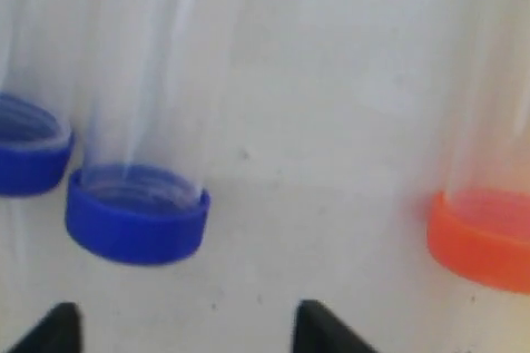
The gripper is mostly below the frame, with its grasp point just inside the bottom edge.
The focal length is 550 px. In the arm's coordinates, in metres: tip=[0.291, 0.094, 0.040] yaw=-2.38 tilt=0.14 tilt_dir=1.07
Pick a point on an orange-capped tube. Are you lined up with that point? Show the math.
Orange-capped tube: at (487, 233)
Where the gripper would land: (204, 256)
Error right in the image ≈ 0.063 m
Error up in the image ≈ 0.024 m
Image right, in the arm's axes = (cos(yaw), sin(yaw)) = (cos(-2.38), sin(-2.38)) = (-0.724, -0.690)
Image up, in the arm's axes = (-sin(yaw), cos(yaw)) = (0.690, -0.724)
Move = error right · image right + error up · image up = 0.063 · (-0.724, -0.690) + 0.024 · (0.690, -0.724) = (-0.029, -0.061) m
Goal = tip + move = (0.291, 0.094) + (-0.029, -0.061) = (0.262, 0.033) m
Length of the move = √((-0.029)² + (-0.061)²) = 0.068 m
Lined up (within 0.02 m)? 0.068 ≥ 0.02, so no
